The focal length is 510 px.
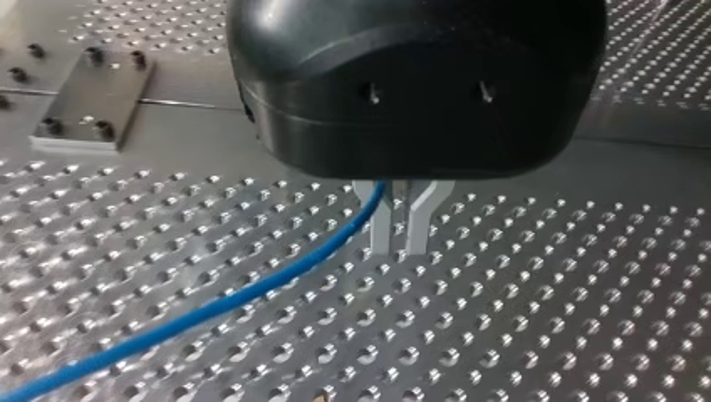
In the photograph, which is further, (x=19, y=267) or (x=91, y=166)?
(x=91, y=166)

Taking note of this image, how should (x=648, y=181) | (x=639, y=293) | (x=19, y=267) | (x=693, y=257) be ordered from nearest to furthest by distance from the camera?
1. (x=19, y=267)
2. (x=639, y=293)
3. (x=693, y=257)
4. (x=648, y=181)

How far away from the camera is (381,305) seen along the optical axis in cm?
26.1

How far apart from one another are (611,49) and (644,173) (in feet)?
0.58

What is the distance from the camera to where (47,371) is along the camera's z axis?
218mm

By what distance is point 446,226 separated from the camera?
30.4cm

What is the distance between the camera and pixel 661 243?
31.8 cm

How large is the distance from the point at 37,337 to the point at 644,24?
1.933 ft

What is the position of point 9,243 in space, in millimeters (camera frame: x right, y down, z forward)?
(-178, 14, 257)

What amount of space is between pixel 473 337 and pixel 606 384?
0.217 ft

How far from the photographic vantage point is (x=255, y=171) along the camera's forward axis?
31.4 cm

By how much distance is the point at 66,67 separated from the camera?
1.171ft

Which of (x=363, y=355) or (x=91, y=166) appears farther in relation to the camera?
(x=91, y=166)

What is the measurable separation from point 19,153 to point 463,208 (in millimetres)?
266

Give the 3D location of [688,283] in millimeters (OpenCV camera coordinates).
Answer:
(191, 39, 299)

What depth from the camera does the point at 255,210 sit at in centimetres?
29.4

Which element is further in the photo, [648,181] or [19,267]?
[648,181]

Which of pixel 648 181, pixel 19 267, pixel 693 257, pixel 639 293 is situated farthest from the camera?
pixel 648 181

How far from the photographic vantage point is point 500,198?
1.072ft

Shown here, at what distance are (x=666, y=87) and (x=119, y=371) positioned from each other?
0.47 m

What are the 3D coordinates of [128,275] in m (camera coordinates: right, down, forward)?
(-0.116, 0.029, 0.254)

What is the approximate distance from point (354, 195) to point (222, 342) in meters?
0.12

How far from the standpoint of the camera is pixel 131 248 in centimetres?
26.5
